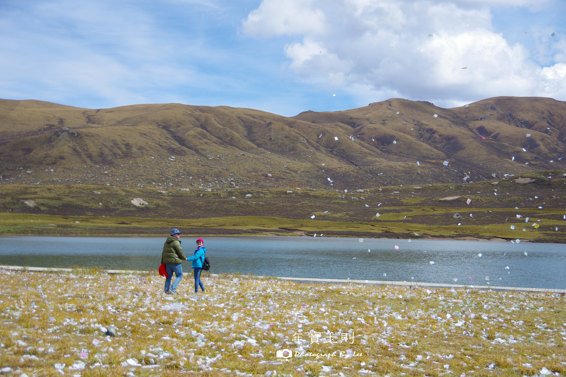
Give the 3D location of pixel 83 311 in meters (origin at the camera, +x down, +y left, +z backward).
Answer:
(3.91, 6.31, -12.51)

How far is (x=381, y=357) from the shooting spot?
9.45 m

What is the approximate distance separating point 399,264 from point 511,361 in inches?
1314

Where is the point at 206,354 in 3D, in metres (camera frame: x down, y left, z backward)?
(3.83, 1.75, -9.10)

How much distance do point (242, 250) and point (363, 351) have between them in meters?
41.3

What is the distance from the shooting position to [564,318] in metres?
15.1

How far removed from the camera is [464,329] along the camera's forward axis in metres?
12.7

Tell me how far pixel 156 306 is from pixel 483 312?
42.0ft

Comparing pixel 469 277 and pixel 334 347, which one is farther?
pixel 469 277

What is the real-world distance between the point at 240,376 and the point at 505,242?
248ft

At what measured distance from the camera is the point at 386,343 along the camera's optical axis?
1062 cm

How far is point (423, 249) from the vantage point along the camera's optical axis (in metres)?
58.6

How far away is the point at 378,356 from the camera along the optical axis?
9.52 metres

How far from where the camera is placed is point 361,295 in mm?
20172

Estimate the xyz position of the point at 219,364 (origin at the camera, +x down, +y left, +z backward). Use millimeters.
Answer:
(3769, 1361, -8477)

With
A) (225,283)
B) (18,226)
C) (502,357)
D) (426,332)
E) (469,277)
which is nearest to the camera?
(502,357)

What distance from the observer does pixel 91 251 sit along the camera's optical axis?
45.8 meters

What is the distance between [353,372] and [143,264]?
3153 centimetres

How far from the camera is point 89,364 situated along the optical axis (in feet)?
26.1

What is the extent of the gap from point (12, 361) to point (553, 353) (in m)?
12.4

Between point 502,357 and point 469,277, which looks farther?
point 469,277

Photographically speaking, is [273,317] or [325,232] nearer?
[273,317]

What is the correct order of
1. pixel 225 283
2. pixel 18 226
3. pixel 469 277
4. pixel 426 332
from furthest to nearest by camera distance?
pixel 18 226
pixel 469 277
pixel 225 283
pixel 426 332
